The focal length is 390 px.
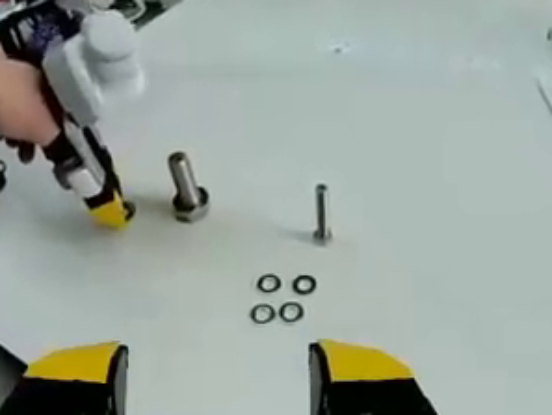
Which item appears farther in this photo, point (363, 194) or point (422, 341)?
point (363, 194)

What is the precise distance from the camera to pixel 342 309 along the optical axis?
292mm

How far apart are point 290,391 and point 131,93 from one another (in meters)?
0.248

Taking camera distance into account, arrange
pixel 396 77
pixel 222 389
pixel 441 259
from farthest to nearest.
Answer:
pixel 396 77 → pixel 441 259 → pixel 222 389

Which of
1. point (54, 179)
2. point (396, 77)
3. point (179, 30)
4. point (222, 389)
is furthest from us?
point (179, 30)

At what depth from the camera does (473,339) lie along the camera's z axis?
0.258 meters

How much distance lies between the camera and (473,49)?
58.3cm

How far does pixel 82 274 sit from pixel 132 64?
0.656 ft

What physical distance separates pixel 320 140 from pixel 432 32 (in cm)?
39.6

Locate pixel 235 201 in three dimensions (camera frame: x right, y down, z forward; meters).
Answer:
(-0.040, -0.005, 0.384)

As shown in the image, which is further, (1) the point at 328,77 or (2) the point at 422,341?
(1) the point at 328,77

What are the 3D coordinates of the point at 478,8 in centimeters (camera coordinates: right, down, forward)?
(49.0, -43.3, 73.6)

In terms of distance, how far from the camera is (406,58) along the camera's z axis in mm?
571

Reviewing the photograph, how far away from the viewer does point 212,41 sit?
2.300ft

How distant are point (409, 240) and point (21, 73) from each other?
346 mm

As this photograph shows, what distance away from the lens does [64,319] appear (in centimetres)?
29.8

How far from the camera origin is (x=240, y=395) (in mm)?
250

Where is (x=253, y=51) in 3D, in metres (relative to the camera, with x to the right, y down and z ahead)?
(-0.032, -0.268, 0.641)

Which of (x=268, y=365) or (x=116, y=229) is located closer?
(x=268, y=365)

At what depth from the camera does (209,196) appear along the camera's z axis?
374mm

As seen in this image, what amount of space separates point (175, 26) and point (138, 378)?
2.539 ft

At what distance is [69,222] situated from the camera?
38.5cm

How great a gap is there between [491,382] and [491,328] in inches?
1.75
